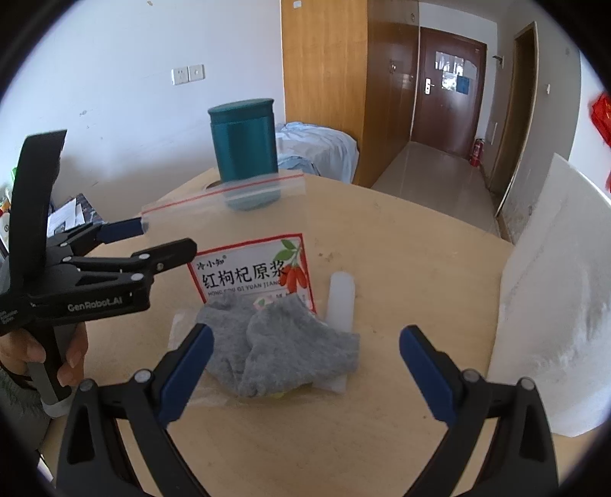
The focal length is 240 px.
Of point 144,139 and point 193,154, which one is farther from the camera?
point 193,154

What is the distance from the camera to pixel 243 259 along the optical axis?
0.18 meters

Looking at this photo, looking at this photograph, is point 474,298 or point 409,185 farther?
point 409,185

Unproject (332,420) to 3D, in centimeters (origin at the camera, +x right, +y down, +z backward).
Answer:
(1.7, 10.7, -13.0)

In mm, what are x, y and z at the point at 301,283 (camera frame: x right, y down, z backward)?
(-4, 19, -196)

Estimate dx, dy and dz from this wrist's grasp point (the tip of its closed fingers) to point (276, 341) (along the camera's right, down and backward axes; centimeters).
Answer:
(-2.0, 1.4, -1.2)

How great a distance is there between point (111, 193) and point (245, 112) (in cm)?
89.4

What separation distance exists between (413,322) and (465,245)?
151 millimetres

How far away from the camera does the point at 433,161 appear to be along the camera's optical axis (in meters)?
2.52

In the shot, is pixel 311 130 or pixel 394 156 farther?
pixel 394 156

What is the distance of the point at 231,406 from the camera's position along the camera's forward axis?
136 millimetres

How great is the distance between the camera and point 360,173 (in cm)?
148.9

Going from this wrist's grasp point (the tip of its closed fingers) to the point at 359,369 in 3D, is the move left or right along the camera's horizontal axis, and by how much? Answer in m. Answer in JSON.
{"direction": "right", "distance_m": 0.038}

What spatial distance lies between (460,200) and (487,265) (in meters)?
2.10

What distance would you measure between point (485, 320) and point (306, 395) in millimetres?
181

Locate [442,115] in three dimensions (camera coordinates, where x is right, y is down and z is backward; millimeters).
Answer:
(2041, -2162, -2565)

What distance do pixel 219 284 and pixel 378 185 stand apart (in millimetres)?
2006

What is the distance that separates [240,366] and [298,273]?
89 millimetres

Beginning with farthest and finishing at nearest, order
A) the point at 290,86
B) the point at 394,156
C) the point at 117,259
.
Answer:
1. the point at 394,156
2. the point at 290,86
3. the point at 117,259

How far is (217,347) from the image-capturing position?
144mm

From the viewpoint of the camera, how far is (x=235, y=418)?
130mm

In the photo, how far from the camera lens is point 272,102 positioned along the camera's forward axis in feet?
0.79

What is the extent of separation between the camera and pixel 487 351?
15.1 cm

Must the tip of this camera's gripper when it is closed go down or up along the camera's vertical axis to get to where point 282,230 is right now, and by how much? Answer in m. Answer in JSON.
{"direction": "up", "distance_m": 0.059}

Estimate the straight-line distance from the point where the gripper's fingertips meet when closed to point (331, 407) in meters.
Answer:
0.07

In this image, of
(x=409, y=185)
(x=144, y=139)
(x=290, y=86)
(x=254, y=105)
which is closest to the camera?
(x=254, y=105)

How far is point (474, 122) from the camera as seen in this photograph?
2332mm
